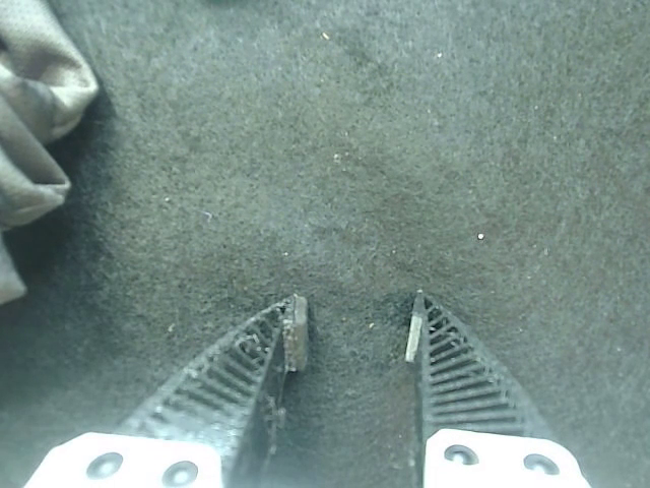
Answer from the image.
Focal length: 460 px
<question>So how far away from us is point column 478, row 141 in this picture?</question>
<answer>13.0 cm.</answer>
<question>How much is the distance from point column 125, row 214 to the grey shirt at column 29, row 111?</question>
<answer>3.5 cm.</answer>
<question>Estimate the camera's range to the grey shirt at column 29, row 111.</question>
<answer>11.6 cm.</answer>
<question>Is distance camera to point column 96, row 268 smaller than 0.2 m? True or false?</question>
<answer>True.</answer>
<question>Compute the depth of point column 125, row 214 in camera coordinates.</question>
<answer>13.6 cm.</answer>
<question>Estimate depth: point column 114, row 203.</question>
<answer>13.5 cm.</answer>
